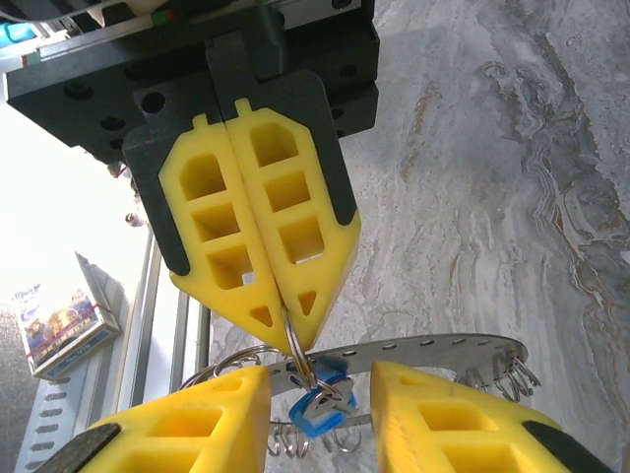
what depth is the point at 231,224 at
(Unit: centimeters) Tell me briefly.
I'd say 10.4 cm.
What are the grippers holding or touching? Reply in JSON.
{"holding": "metal ring with a blue-headed key attached"}
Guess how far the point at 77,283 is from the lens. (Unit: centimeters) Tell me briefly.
Roughly 30.4 cm.
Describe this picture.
Yellow robot gripper fingers hold a metal ring with a blue-headed key in front of a curved metal strip with small rings, above a grey marbled surface.
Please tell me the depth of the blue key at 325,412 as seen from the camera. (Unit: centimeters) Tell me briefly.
It's about 11.8 cm away.
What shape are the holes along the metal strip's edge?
Small and rounded
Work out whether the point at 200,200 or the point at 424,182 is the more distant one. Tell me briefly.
The point at 424,182, by depth.
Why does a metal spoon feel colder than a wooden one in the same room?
Metal conducts heat away from your hand faster than wood does.
